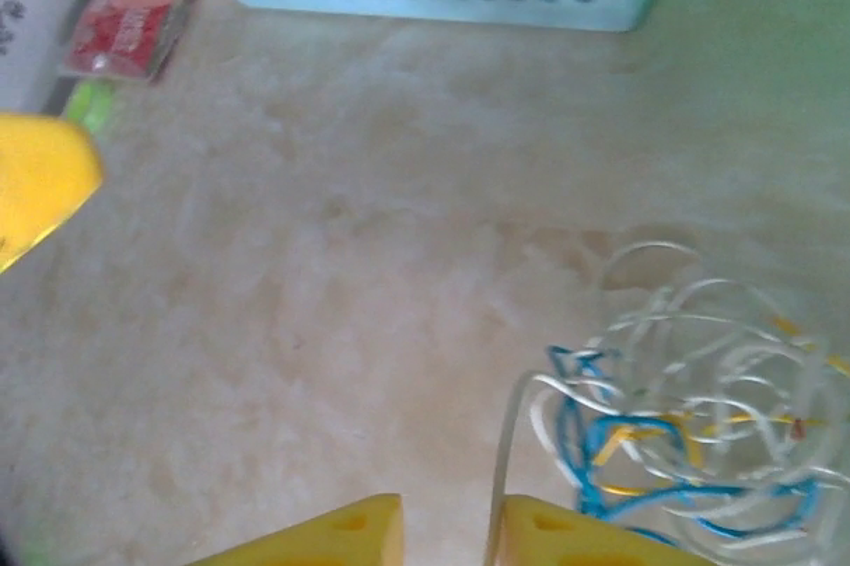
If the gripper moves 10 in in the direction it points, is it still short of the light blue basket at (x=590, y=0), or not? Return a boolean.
false

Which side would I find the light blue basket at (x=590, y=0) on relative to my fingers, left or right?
right

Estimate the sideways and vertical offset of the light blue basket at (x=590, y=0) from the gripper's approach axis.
right 2.0 in, then up 3.5 in

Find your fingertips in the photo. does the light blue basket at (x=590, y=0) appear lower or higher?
higher

